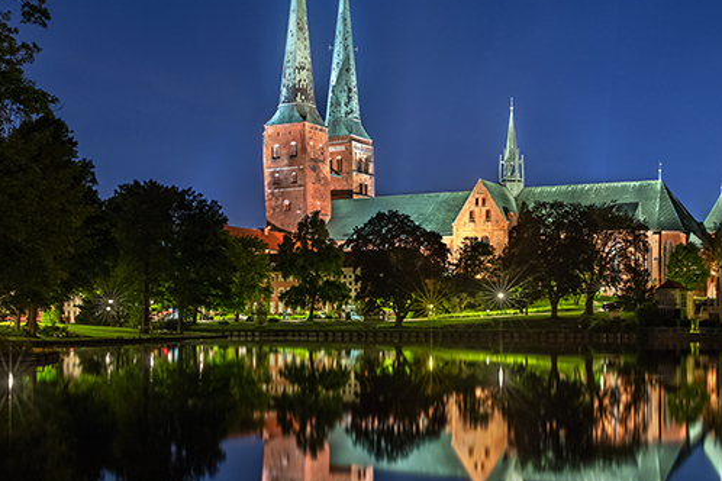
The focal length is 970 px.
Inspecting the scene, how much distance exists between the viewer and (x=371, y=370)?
42.2 metres

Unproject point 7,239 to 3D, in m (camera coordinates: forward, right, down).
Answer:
(36.02, -12.54, 0.03)

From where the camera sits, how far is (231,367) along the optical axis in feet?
145

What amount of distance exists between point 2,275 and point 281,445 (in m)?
25.9

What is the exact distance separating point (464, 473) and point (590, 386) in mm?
17971

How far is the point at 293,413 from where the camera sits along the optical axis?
2507 centimetres

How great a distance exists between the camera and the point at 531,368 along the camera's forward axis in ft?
141

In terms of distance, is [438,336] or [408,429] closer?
[408,429]

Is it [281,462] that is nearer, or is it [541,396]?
[281,462]

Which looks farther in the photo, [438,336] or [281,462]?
[438,336]

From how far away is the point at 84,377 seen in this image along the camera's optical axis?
121 feet

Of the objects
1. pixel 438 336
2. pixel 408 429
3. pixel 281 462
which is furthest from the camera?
pixel 438 336

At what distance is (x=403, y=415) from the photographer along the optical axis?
24564mm

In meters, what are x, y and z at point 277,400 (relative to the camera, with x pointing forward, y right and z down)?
(28.57, -2.42, 4.71)

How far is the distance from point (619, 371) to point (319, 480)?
27240mm

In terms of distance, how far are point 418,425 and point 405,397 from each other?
22.7 feet

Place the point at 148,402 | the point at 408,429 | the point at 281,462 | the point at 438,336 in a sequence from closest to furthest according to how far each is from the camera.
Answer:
1. the point at 281,462
2. the point at 408,429
3. the point at 148,402
4. the point at 438,336

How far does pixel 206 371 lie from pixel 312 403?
14.3 meters

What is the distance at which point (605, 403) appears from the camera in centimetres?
2682

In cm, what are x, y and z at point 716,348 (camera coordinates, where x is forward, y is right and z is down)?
(6158, 2325, 703)

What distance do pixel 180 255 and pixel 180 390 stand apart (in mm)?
46401

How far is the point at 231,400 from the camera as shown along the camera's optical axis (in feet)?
93.9

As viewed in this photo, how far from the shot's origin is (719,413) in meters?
24.4
